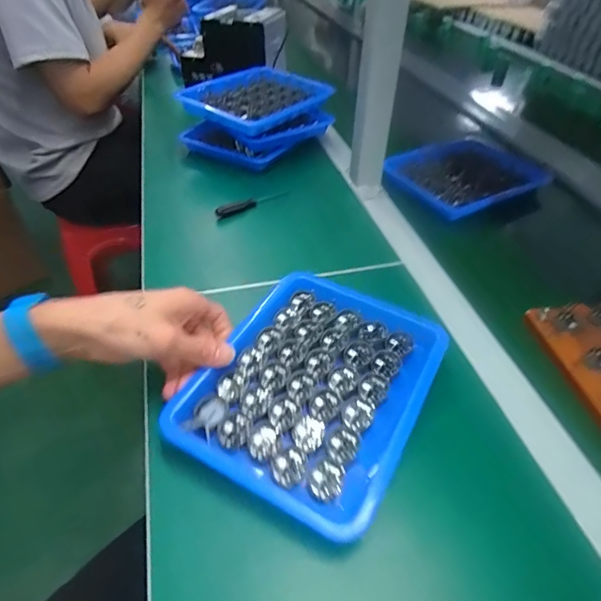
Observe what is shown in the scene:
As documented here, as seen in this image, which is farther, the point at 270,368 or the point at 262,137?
the point at 262,137

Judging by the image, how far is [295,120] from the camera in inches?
27.87

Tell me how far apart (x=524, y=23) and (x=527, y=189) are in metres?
1.141

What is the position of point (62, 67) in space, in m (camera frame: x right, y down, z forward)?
(-0.493, -0.482, 0.915)

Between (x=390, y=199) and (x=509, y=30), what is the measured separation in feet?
4.024

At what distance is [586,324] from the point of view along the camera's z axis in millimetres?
465

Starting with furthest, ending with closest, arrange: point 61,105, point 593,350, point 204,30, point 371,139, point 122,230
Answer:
1. point 122,230
2. point 61,105
3. point 204,30
4. point 371,139
5. point 593,350

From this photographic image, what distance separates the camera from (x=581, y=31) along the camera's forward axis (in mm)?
1177

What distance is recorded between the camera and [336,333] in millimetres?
420

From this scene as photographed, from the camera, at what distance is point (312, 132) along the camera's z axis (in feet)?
2.316

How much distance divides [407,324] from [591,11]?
49.07 inches

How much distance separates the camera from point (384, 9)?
0.498 m

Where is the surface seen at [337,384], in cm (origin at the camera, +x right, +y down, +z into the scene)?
(3.2, 7.2, 37.8)

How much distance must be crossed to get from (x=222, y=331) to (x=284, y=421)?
4.06 inches

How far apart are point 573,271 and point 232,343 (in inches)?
44.63

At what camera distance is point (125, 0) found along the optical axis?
173.0 centimetres

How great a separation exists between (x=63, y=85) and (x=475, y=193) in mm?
883

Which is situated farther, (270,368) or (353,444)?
(270,368)

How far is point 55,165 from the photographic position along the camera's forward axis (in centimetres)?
106.2

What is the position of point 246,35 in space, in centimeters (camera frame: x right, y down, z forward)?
(-9.9, -48.6, 81.1)

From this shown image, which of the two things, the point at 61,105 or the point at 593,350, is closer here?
the point at 593,350

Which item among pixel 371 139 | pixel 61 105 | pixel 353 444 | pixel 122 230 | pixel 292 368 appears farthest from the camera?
pixel 122 230

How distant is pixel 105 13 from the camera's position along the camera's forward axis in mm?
1710
